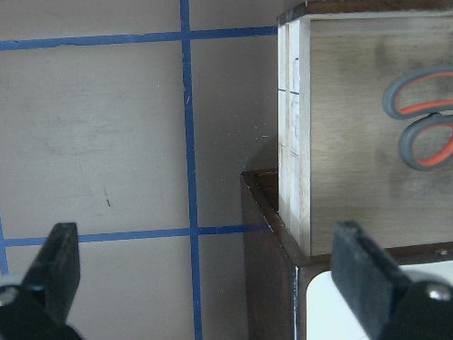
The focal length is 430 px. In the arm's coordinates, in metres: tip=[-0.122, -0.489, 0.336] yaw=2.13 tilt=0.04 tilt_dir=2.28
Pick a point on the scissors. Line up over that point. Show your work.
Scissors: at (431, 109)
Spot straight below the gripper: (180, 98)
Error right in the image: about 0.218 m
Error up in the image: about 0.003 m
Image right, in the arm's axes = (cos(yaw), sin(yaw)) = (cos(2.13), sin(2.13)) = (-0.531, 0.848)
Image up, in the arm's axes = (-sin(yaw), cos(yaw)) = (-0.848, -0.531)
Move = error right * image right + error up * image up = 0.218 * (-0.531, 0.848) + 0.003 * (-0.848, -0.531) = (-0.118, 0.183) m
New position = tip + move = (-0.122, -0.489) + (-0.118, 0.183) = (-0.240, -0.306) m
Length of the move = sqrt((-0.118)^2 + 0.183^2) = 0.218 m
Lined up before the move (within 0.02 m)? 0.218 >= 0.02, so no
